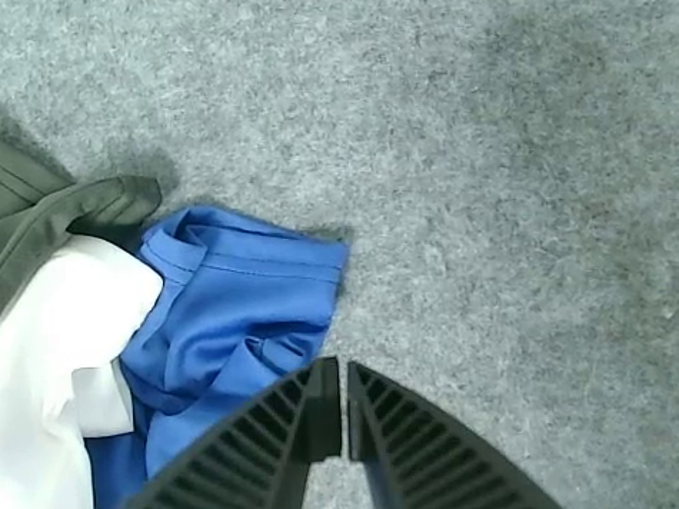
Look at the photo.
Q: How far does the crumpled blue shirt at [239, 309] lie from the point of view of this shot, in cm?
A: 27.8
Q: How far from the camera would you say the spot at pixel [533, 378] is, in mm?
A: 268
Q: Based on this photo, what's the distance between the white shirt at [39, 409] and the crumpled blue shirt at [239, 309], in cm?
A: 8.3
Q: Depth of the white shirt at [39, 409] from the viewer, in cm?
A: 24.6
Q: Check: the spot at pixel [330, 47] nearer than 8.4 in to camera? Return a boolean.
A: false
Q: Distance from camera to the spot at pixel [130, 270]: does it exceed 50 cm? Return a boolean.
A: false
